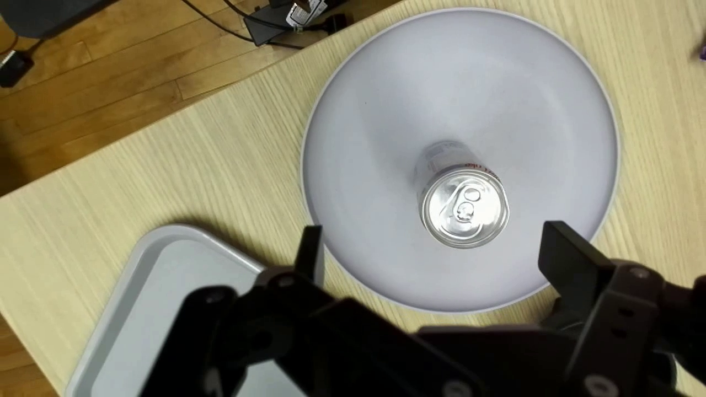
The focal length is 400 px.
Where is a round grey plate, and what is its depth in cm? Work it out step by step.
Position in the image: (466, 76)
Endpoints: (349, 273), (568, 44)
Span in pixels = √((568 − 349)² + (273 − 44)²) = 317 px
Physical span ≈ 26.8 cm
Depth = focal length × physical span ÷ span in pixels = 400 × 26.8 ÷ 317 = 33.8 cm
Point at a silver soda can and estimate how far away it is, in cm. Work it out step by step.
Position in the image: (464, 211)
Endpoints: (418, 202), (501, 185)
Span in pixels = √((501 − 418)² + (202 − 185)²) = 85 px
Physical span ≈ 5.0 cm
Depth = focal length × physical span ÷ span in pixels = 400 × 5.0 ÷ 85 = 23.5 cm
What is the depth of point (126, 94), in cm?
115.7
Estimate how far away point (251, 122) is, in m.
0.36
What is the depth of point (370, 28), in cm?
33.7
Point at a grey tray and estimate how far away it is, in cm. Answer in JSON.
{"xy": [180, 262], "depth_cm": 40.1}
